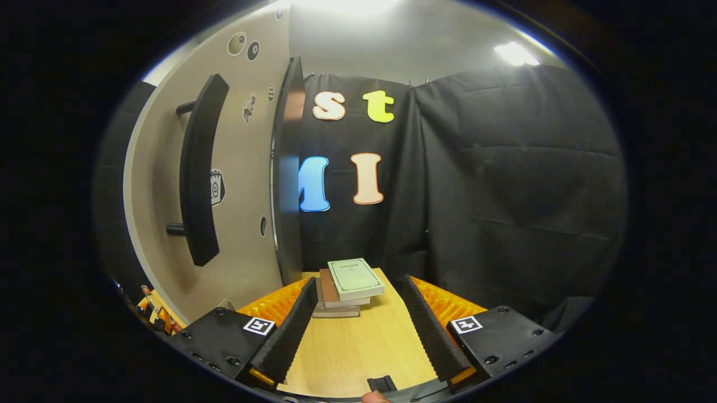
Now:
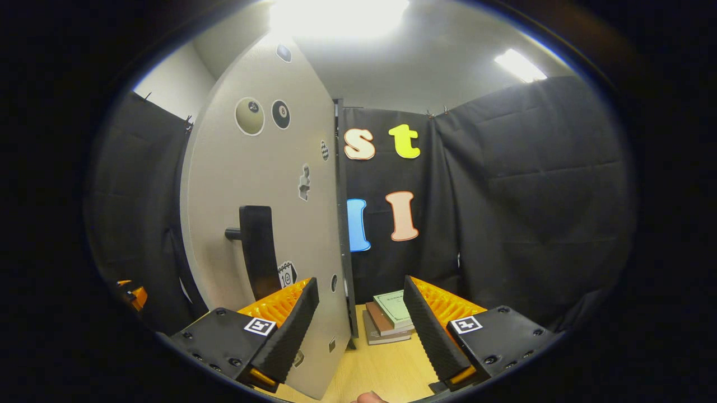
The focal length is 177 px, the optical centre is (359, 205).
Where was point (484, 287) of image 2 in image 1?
[453, 267]
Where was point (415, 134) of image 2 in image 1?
[391, 100]
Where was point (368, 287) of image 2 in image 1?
[324, 253]
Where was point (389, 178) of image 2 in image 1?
[356, 139]
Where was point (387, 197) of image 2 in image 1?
[353, 157]
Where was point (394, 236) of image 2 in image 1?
[356, 198]
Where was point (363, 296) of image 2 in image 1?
[317, 262]
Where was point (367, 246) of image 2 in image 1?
[326, 206]
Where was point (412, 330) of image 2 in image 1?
[363, 308]
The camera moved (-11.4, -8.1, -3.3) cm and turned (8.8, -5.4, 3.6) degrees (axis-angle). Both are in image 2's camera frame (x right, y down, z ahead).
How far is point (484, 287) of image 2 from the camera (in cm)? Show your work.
In image 1: (453, 267)
Lens distortion: too large to triangulate
Depth by eye ≈ 68.6 cm
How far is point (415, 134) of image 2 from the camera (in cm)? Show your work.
In image 1: (391, 100)
Lens distortion: too large to triangulate
Depth by eye ≈ 102.0 cm
